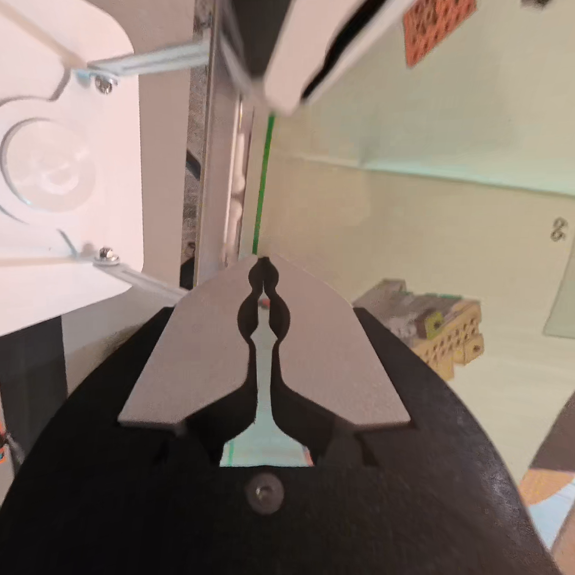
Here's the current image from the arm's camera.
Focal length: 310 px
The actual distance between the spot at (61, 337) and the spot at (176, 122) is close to 23.6 cm.
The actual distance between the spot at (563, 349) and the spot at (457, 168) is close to 9.6 cm.
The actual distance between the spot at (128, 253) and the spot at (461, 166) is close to 27.4 cm.
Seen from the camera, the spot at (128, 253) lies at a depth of 28.4 cm.
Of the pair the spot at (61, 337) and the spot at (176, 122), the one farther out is the spot at (176, 122).
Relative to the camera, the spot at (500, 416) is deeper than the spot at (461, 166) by 3.8 cm.
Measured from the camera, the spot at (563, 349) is 14.9 cm away.
